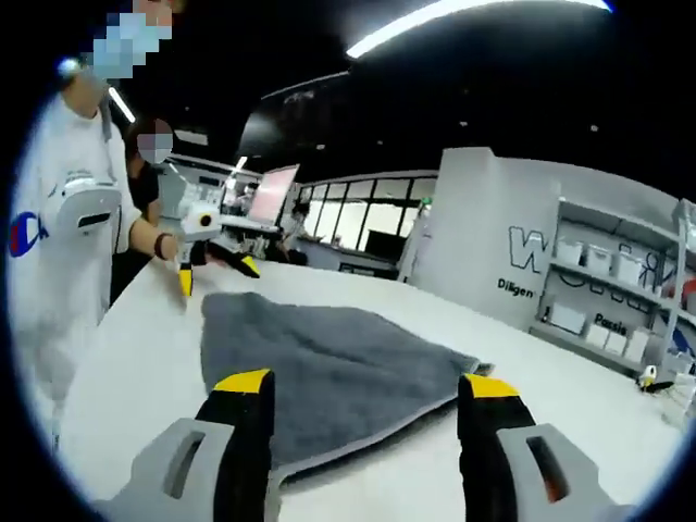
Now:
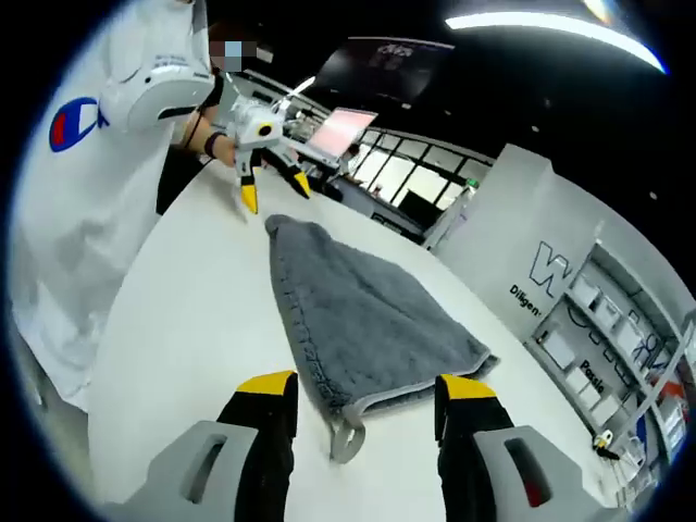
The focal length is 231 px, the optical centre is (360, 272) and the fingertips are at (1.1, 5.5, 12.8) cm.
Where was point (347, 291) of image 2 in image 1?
[283, 356]
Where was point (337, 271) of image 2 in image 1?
[269, 335]
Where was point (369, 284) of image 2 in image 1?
[309, 339]
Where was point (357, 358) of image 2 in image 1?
[295, 427]
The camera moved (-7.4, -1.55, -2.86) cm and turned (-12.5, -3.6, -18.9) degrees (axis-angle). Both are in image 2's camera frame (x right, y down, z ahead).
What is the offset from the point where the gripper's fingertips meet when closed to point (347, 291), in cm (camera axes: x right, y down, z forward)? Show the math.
In image 1: (283, 356)
Lens distortion: too large to triangulate
Depth: about 27.5 cm
Right of the camera = (x - centre x) * depth / focal length = (347 - 360) * 27.5 / 231 = -1.5 cm
Down from the camera = (y - centre y) * depth / focal length = (291 - 272) * 27.5 / 231 = 2.3 cm
Offset = (right, down, depth) - fingertips = (-1.5, 2.3, 27.5) - (1.1, 5.5, 12.8) = (-2.6, -3.2, 14.7) cm
Between the fingers? no
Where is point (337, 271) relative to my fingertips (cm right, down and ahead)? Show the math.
In image 1: (269, 335)
Lens distortion: too large to triangulate
Depth: about 31.0 cm
Right of the camera = (x - centre x) * depth / focal length = (337 - 360) * 31.0 / 231 = -3.1 cm
Down from the camera = (y - centre y) * depth / focal length = (271 - 272) * 31.0 / 231 = -0.1 cm
Offset = (right, down, depth) - fingertips = (-3.1, -0.1, 31.0) - (1.1, 5.5, 12.8) = (-4.2, -5.6, 18.2) cm
Between the fingers? no
